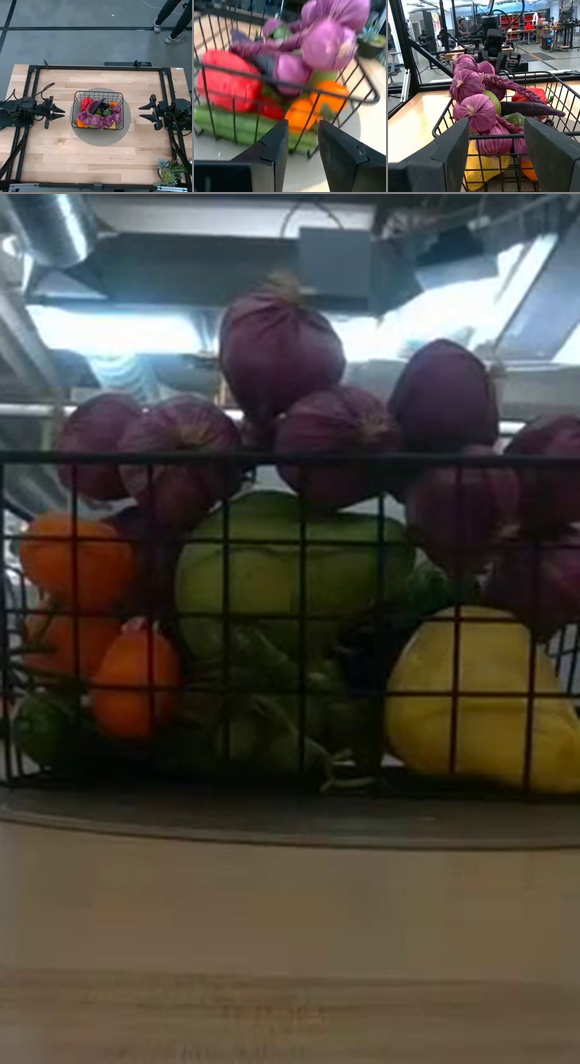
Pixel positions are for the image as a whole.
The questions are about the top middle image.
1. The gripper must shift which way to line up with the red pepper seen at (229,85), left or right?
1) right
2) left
2
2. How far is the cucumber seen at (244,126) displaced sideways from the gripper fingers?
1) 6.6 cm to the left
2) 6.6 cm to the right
1
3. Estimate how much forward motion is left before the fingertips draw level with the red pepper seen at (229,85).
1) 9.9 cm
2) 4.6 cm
1
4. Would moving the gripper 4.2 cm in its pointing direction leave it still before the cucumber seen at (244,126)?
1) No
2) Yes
2
